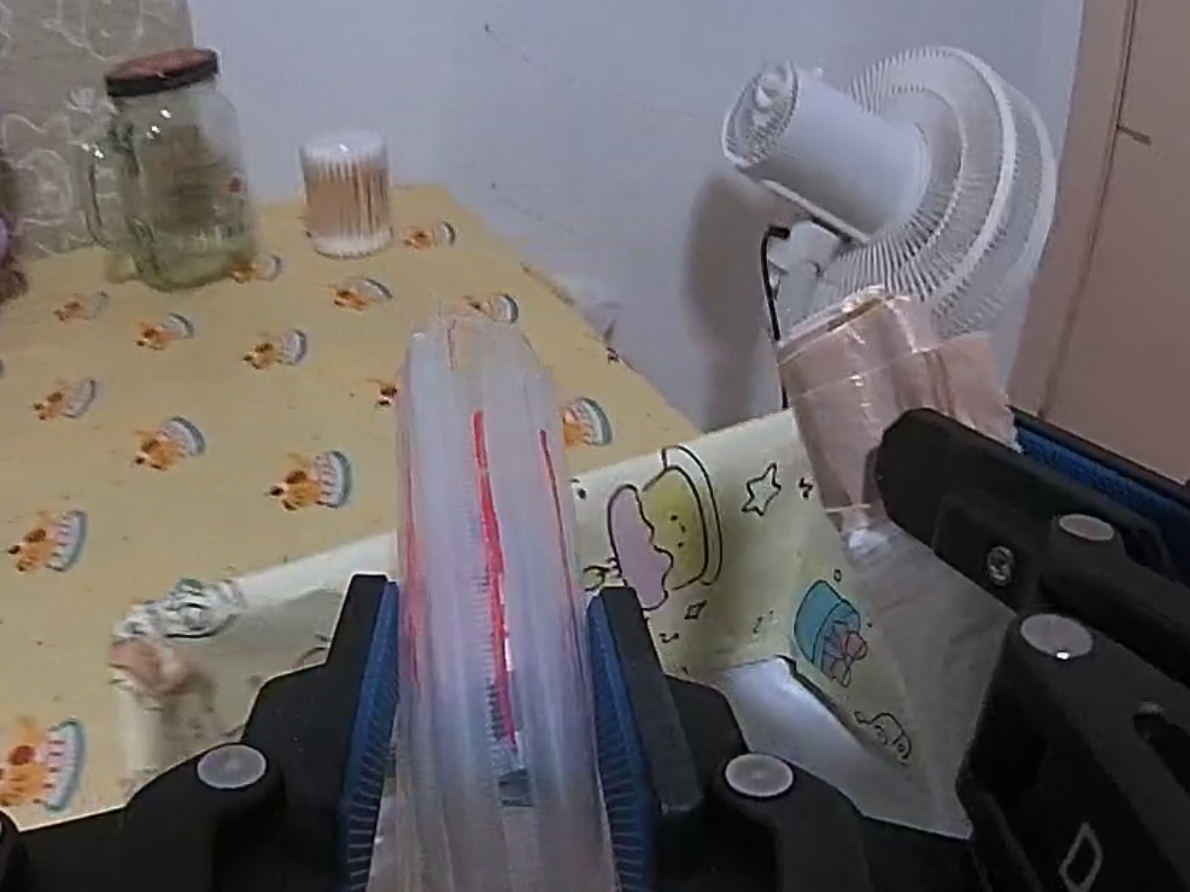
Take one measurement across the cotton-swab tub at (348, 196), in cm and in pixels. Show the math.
Real size ≈ 5.6 cm
Edge pixels: (303, 197), (389, 192)
Size in the image = √((389 − 303)² + (197 − 192)²) = 86 px
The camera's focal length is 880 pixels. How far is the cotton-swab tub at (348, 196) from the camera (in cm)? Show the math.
Distance from the camera = focal length × real size / size in the image = 880 × 5.6 / 86 = 57.3 cm
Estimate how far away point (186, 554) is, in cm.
32.7
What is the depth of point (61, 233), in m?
0.594
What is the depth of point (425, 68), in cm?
65.0
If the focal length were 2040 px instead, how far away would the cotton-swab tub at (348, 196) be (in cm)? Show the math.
Distance from the camera = focal length × real size / size in the image = 2040 × 5.6 / 86 = 132.8 cm
